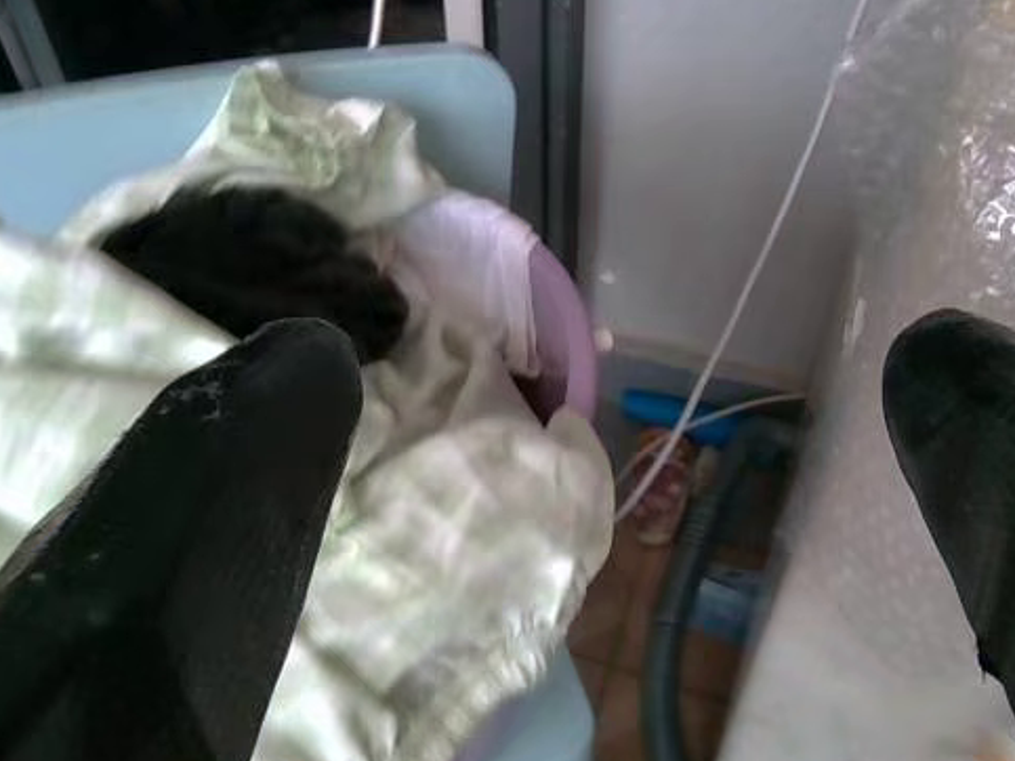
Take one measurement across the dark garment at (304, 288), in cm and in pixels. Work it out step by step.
Actual span ≈ 13.2 cm
Edge pixels: (166, 204), (394, 343)
Apparent span = √((394 - 166)² + (343 - 204)²) = 267 px
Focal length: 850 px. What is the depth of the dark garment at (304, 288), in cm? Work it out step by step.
Depth = focal length × actual span / apparent span = 850 × 13.2 / 267 = 42.0 cm
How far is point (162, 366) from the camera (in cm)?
29.0
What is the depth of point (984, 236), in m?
0.299
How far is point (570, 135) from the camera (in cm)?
96.0
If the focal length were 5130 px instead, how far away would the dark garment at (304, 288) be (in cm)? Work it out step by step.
Depth = focal length × actual span / apparent span = 5130 × 13.2 / 267 = 253.6 cm
